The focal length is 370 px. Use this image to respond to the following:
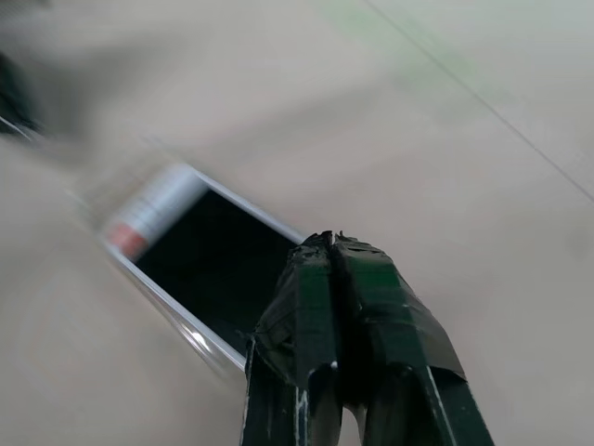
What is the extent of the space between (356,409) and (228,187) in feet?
0.462

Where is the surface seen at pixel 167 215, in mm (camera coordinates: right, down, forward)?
(-62, -4, 181)

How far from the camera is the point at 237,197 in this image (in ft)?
0.607

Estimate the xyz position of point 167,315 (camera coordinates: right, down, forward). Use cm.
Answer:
(-5.5, 4.1, 16.0)

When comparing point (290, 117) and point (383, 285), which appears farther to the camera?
point (290, 117)

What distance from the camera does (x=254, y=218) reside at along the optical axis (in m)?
0.180

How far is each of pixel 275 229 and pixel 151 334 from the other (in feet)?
0.236

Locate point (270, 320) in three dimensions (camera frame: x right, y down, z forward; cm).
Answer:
(-0.4, 1.7, 6.5)

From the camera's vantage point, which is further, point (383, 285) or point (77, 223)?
point (77, 223)

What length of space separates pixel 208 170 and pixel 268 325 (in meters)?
0.143

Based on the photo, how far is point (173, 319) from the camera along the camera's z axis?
6.22 inches

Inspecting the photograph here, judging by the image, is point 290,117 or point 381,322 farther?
point 290,117

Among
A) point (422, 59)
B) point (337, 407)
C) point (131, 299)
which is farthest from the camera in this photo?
point (422, 59)

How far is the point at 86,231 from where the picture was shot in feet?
0.593

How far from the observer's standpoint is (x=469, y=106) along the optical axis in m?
0.231

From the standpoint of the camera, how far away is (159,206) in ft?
0.603

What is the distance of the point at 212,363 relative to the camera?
0.144 metres

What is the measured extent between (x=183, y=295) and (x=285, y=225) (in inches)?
2.22

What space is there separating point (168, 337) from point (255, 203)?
0.073 metres

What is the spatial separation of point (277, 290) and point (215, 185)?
0.125m

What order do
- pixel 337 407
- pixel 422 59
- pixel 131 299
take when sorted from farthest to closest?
pixel 422 59 > pixel 131 299 > pixel 337 407

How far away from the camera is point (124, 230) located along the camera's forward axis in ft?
0.585

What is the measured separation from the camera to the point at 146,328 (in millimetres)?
160
